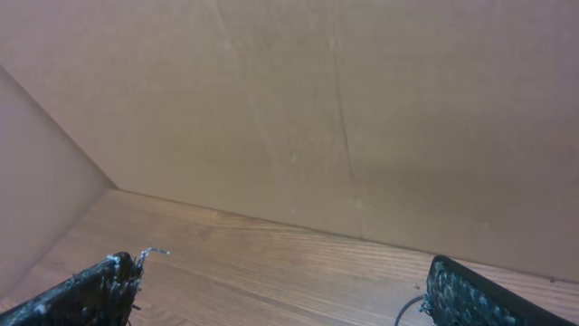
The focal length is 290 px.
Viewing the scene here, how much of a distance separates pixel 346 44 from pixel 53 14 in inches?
19.29

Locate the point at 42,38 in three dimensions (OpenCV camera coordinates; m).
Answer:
(-0.455, -0.229, 0.541)

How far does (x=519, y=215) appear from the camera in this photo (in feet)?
1.309

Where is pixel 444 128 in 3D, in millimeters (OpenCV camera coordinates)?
(188, -40, 348)

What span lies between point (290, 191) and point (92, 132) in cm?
55.5

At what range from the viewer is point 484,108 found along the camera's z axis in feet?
1.025

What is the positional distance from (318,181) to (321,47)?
25.0 cm

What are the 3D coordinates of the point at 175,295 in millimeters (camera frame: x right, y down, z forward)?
(-244, 293, 637)

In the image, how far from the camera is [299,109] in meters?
0.419

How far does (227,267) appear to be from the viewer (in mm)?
649

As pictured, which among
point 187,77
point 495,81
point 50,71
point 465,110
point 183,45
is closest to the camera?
point 495,81

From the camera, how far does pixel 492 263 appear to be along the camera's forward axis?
19.49 inches

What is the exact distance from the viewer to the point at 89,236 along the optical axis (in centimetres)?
85.8

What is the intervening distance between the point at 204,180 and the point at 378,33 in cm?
52.1

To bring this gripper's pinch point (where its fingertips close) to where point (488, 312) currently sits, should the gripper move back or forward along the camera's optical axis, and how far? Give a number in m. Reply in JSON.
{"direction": "back", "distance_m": 0.027}

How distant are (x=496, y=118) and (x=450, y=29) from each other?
0.377 ft

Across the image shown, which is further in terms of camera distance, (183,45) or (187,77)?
(187,77)

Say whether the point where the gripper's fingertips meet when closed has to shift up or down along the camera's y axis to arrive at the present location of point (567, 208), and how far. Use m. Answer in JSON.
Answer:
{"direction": "down", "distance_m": 0.024}

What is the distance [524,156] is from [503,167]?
2.8cm

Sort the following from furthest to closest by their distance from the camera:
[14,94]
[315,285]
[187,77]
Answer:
[14,94], [315,285], [187,77]

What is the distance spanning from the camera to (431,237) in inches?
20.11

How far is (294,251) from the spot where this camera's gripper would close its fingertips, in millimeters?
558

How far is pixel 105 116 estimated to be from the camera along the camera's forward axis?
0.661 meters

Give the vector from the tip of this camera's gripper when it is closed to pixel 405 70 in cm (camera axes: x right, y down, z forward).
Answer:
(12.9, -13.4, 22.2)

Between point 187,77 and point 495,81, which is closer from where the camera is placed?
point 495,81

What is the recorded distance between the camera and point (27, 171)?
81.0cm
